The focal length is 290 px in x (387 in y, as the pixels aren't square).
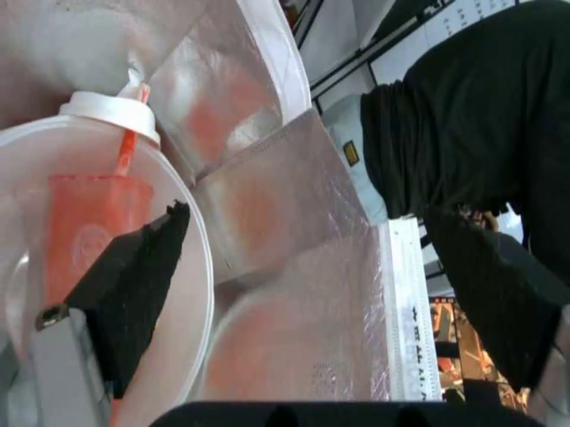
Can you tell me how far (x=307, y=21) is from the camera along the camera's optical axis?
2.181 m

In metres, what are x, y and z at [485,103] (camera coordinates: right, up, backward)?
(0.511, 0.209, -0.730)

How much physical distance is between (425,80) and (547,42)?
0.252m

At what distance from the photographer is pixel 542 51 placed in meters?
0.660

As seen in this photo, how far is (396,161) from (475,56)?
0.268m

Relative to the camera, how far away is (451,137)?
2.541ft

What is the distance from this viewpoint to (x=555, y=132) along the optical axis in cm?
66.5

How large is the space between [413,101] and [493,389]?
80.4cm

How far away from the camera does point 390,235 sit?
0.253m

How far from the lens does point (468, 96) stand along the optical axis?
2.415 feet

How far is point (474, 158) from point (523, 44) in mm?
219

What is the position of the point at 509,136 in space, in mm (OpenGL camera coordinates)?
(578, 147, -738)

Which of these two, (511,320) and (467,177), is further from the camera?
(467,177)

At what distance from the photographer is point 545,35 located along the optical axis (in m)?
0.654

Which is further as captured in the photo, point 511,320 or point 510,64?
point 510,64

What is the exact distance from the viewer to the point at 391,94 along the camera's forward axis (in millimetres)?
817

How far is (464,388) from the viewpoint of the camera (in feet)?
3.371

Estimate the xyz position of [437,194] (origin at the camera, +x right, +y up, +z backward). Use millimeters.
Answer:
(445, 40, -841)

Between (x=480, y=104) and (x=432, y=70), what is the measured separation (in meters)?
0.137

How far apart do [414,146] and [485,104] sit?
0.604ft
